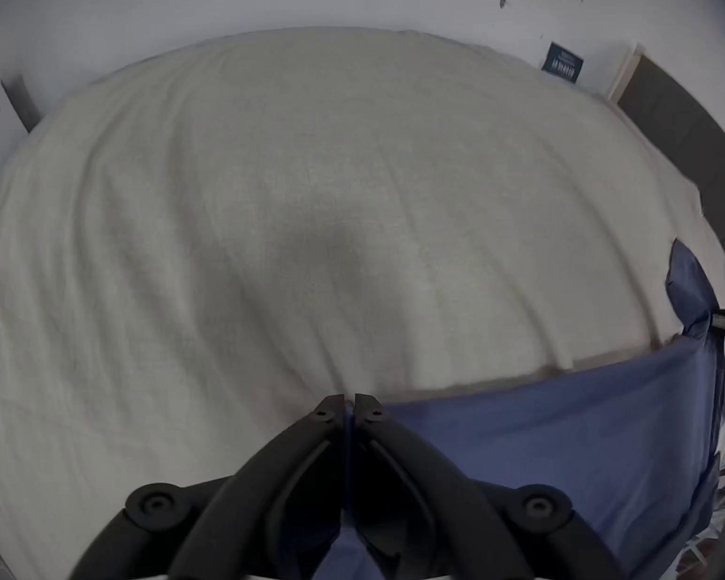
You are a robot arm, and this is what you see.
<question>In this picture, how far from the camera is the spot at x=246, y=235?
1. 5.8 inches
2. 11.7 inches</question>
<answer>1. 5.8 inches</answer>
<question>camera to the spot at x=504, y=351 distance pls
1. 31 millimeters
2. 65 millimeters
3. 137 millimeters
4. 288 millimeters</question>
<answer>3. 137 millimeters</answer>
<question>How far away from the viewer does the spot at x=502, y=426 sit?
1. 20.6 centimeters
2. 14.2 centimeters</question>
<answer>2. 14.2 centimeters</answer>
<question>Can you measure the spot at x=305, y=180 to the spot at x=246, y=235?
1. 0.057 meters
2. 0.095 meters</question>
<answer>1. 0.057 meters</answer>
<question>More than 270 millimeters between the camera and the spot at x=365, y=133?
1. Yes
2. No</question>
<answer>2. No</answer>
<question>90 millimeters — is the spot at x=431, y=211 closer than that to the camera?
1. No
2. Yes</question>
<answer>1. No</answer>
